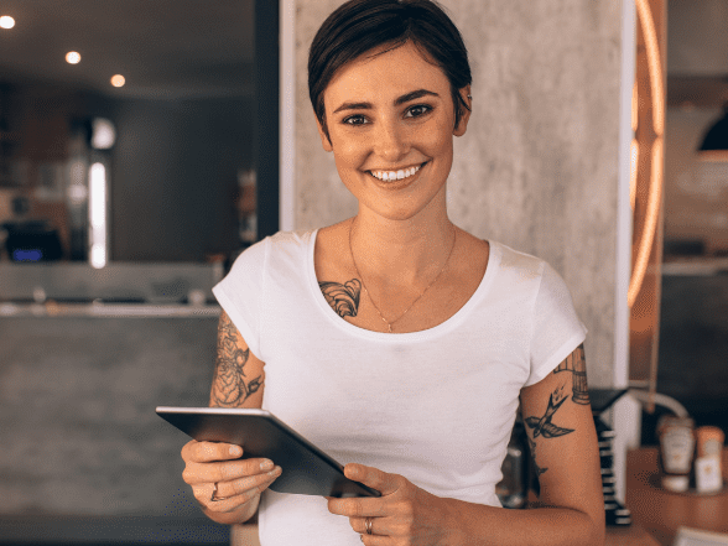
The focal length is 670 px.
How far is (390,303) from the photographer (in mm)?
1013

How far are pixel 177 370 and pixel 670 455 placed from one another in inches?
90.8

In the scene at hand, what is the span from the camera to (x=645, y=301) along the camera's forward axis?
1.90 metres

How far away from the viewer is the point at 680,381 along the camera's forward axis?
5881mm

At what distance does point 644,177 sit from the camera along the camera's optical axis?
1867 mm

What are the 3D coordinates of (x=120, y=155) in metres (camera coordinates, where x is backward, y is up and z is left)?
(-4.47, 0.81, 1.67)

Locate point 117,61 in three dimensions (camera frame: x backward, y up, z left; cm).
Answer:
(-439, 144, 168)

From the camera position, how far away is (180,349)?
3.37 metres

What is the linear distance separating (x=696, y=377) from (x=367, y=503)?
5808 mm

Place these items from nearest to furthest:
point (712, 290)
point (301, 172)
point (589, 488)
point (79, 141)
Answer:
point (589, 488), point (301, 172), point (79, 141), point (712, 290)

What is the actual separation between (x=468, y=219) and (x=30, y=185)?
386cm

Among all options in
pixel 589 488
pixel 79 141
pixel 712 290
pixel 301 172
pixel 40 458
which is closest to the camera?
pixel 589 488

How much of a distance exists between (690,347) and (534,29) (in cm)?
488

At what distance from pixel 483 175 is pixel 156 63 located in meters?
3.36

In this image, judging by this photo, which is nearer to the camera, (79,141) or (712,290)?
(79,141)

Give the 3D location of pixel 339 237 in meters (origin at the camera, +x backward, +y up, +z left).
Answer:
(-1.07, 0.06, 0.04)

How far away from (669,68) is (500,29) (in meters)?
3.75

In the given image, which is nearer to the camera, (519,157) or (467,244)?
(467,244)

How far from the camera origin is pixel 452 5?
171cm

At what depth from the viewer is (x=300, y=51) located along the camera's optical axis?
1667mm

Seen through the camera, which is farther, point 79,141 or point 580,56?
point 79,141

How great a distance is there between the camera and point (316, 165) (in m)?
1.71

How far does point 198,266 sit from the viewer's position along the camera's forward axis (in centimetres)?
377
